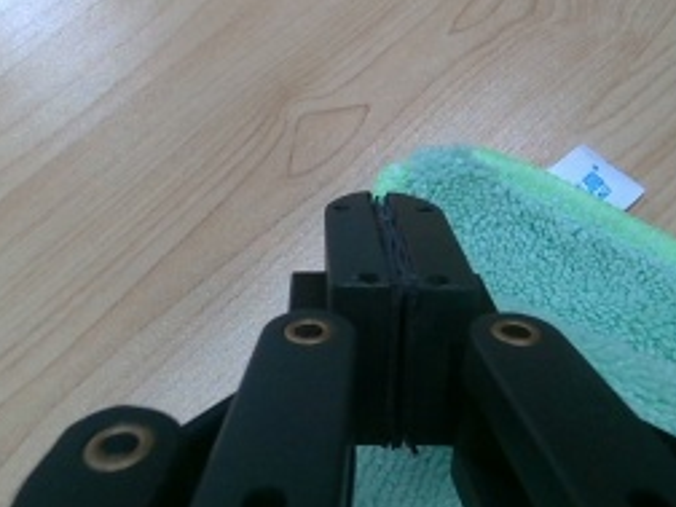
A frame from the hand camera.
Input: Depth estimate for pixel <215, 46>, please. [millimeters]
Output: It's about 173 millimeters away.
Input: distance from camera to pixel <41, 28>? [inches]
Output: 7.0 inches or so.
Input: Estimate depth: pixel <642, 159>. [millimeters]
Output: The camera is 155 millimeters from pixel <642, 159>.
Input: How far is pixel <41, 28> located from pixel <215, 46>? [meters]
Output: It comes to 0.055 meters.
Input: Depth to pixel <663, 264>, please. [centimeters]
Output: Depth: 12.5 centimeters.
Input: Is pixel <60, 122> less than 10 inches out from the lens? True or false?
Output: True
